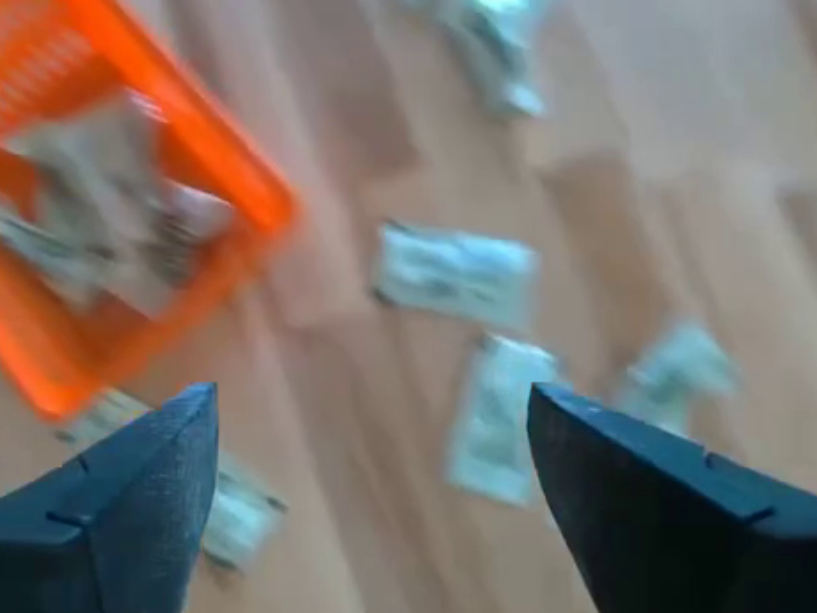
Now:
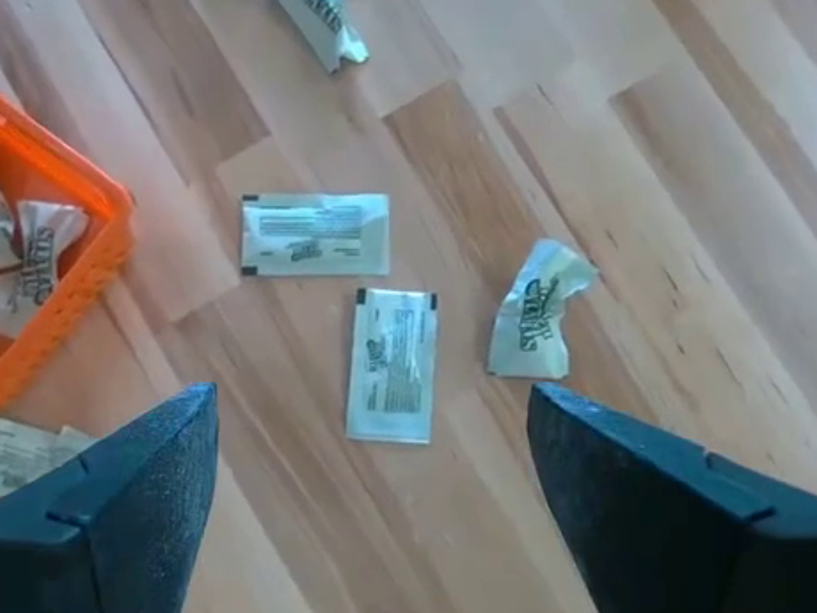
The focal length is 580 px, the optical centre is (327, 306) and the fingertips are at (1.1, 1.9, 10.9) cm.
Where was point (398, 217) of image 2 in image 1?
[539, 274]
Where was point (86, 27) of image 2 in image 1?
[264, 35]
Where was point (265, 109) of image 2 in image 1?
[424, 140]
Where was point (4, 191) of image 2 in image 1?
[160, 170]
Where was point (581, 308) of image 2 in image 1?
[712, 406]
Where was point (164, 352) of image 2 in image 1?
[278, 356]
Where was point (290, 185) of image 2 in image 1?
[436, 220]
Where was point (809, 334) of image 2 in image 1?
out of view
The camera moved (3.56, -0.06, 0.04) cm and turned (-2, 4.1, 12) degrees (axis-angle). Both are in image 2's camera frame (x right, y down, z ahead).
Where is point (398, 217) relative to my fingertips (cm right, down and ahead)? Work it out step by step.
In image 1: (539, 274)
Lens distortion: small
Without the rotation = (539, 274) rotated by (2, -4.1, -12) degrees = (481, 216)
Parallax in x = 481 - 398 = 83 px
Pixels from centre = 481 - 327 = 154 px
Depth = (focal length * move right - pixels from centre * move ahead) / parallax = (580 * 3.56 - 154 * 0.04) / 83 = (2064.8 - 6.16) / 83 = 2058.64 / 83 = 24.8 cm
Right of the camera = (x - centre x) * depth / focal length = (398 - 327) * 24.8 / 580 = 3.0 cm
Down from the camera = (y - centre y) * depth / focal length = (217 - 306) * 24.8 / 580 = -3.8 cm
Offset = (right, down, depth) - fingertips = (3.0, -3.8, 24.8) - (1.1, 1.9, 10.9) = (1.9, -5.7, 13.9) cm
Would closing now pinch that exact spot? no
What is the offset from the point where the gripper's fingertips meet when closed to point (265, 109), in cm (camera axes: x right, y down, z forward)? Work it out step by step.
In image 1: (424, 140)
Lens distortion: small
Without the rotation = (424, 140) rotated by (2, -4.1, -12) degrees = (344, 107)
Parallax in x = 344 - 265 = 79 px
Pixels from centre = 344 - 327 = 17 px
Depth = (focal length * move right - pixels from centre * move ahead) / parallax = (580 * 3.56 - 17 * 0.04) / 79 = (2064.8 - 0.68) / 79 = 2064.12 / 79 = 26.1 cm
Right of the camera = (x - centre x) * depth / focal length = (265 - 327) * 26.1 / 580 = -2.8 cm
Down from the camera = (y - centre y) * depth / focal length = (109 - 306) * 26.1 / 580 = -8.9 cm
Offset = (right, down, depth) - fingertips = (-2.8, -8.9, 26.1) - (1.1, 1.9, 10.9) = (-3.9, -10.8, 15.2) cm
Would closing now pinch that exact spot? no
